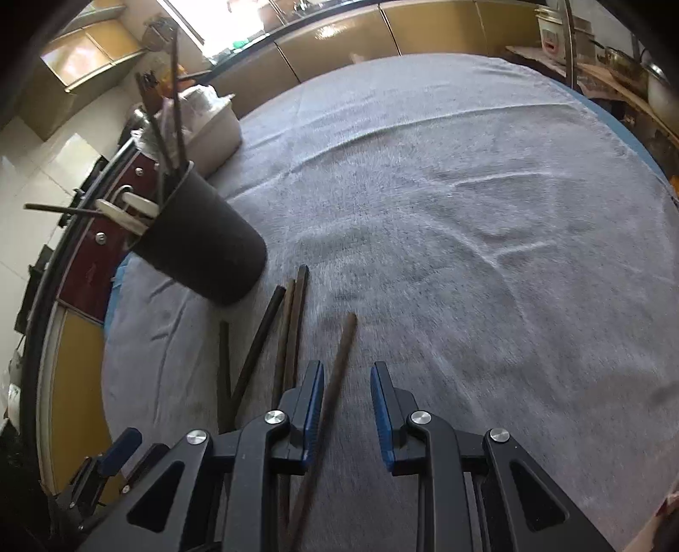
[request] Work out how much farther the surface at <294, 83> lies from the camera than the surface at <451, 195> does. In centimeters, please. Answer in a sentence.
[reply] The extra depth of the surface at <294, 83> over the surface at <451, 195> is 59.9 cm.
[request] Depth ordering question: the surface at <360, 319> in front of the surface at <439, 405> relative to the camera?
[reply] No.
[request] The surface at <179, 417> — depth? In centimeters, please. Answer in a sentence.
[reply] The distance between the lens and the surface at <179, 417> is 18.6 cm.
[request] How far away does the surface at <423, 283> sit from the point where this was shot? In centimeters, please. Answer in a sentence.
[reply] The distance between the camera and the surface at <423, 283> comes out to 15.3 cm.
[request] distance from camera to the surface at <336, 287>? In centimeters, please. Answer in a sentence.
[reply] The range from the camera to the surface at <336, 287> is 17.5 cm.
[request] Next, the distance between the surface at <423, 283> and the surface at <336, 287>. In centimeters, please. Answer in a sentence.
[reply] The straight-line distance between the surface at <423, 283> and the surface at <336, 287> is 5.8 cm.
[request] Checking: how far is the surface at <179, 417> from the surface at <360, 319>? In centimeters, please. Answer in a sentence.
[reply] The actual distance between the surface at <179, 417> and the surface at <360, 319> is close to 18.9 cm.
